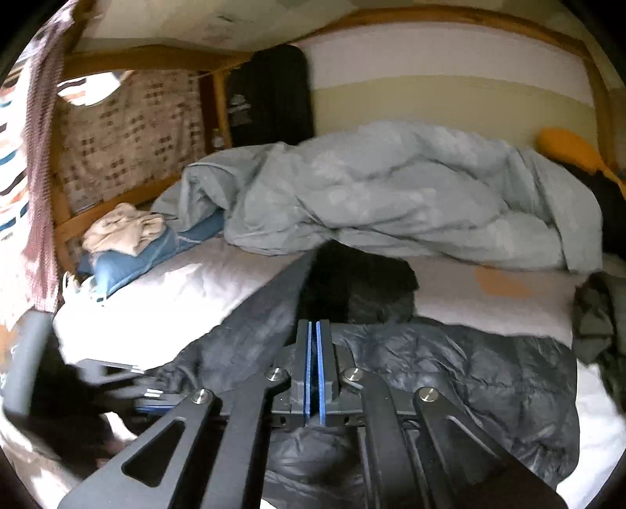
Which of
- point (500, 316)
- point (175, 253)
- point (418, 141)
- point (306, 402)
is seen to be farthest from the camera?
point (175, 253)

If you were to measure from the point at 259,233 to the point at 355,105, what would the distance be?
756 mm

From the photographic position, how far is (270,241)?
0.602 meters

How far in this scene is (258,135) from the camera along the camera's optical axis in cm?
109.0

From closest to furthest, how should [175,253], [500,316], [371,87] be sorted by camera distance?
[500,316], [175,253], [371,87]

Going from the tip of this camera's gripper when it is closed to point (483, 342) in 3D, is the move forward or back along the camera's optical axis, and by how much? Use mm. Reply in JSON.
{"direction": "forward", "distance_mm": 36}

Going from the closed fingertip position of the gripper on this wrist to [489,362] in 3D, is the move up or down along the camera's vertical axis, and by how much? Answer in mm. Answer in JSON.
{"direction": "down", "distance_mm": 44}

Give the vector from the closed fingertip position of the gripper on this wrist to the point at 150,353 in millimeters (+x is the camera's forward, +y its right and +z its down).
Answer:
(181, -267, 111)

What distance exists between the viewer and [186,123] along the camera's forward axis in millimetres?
953

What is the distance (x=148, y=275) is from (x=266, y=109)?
93.0 cm

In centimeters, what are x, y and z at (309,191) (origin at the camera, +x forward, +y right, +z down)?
(62.8, -0.9, -19.5)

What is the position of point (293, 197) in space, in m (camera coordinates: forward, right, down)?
(0.640, -0.052, -0.181)

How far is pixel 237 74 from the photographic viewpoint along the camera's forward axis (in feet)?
3.093

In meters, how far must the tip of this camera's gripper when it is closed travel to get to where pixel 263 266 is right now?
0.445

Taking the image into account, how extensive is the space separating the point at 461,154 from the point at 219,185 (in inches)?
28.52

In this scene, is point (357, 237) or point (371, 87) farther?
point (371, 87)

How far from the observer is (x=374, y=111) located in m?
0.873

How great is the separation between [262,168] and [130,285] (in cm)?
58.7

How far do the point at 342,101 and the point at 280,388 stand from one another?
1150 millimetres

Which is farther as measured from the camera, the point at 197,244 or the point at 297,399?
the point at 197,244

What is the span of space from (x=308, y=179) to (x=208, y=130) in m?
0.874

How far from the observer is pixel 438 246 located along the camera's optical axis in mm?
462

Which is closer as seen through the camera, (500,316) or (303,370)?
(303,370)

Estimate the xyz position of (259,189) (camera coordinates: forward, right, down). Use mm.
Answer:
(747, -173, -243)

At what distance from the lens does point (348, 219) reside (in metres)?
0.556

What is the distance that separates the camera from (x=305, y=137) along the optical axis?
102.9 centimetres

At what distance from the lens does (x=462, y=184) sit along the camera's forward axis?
450mm
